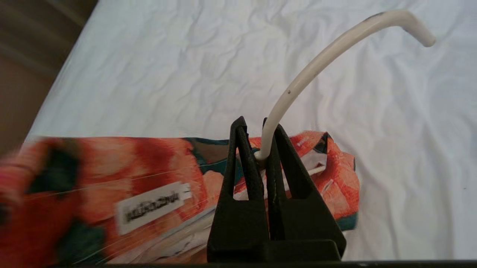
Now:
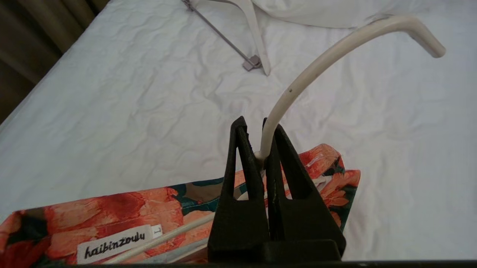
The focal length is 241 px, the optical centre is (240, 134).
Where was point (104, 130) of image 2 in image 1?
[155, 71]
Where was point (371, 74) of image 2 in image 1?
out of view
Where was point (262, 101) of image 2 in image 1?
[345, 19]
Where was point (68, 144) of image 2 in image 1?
[120, 89]
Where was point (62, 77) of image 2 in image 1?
[106, 15]
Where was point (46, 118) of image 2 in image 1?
[96, 62]
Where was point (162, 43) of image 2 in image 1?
out of view
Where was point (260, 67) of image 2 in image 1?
out of view
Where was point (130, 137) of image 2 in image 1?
[183, 77]
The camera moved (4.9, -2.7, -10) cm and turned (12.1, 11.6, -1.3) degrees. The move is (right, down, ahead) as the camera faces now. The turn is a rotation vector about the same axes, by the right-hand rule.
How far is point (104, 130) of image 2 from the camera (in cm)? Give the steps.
In image 1: (155, 71)
Lens distortion: small
Corrected for the turn = (155, 71) rotated by (-12.1, -11.6, 1.3) degrees = (100, 117)
Parallax in y = 117 - 130 = -13 px
Pixels from centre = 117 - 134 = -17 px
Depth = (focal length × move down - pixels from centre × move ahead) / parallax = (241 × (-2.7) - (-17) × (-10)) / (-13) = (-650.7 - 170) / (-13) = -820.7 / (-13) = 63.1 cm
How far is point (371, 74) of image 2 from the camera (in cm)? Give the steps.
In image 1: out of view, so can't triangulate
Estimated depth ≈ 63.1 cm
